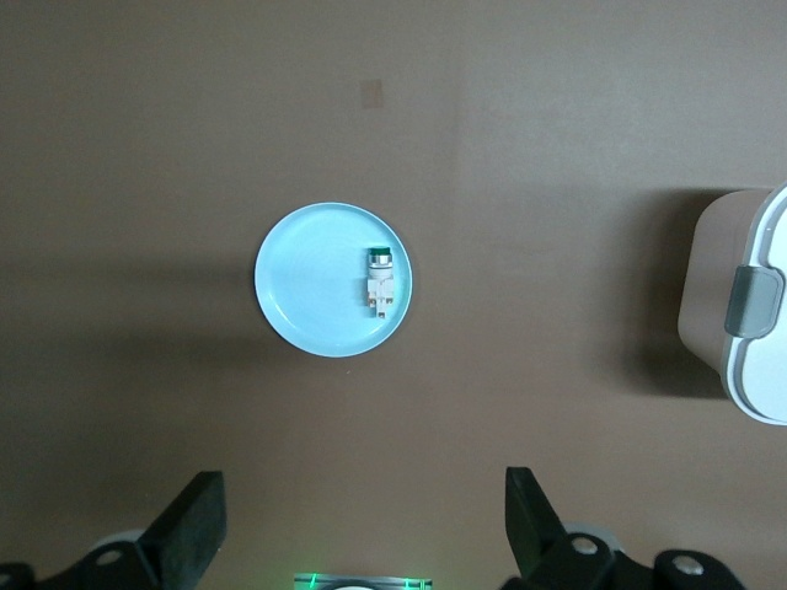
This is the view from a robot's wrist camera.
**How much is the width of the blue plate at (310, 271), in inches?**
Best guess: 7.3 inches.

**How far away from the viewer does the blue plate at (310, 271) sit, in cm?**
The blue plate at (310, 271) sits about 57.4 centimetres away.

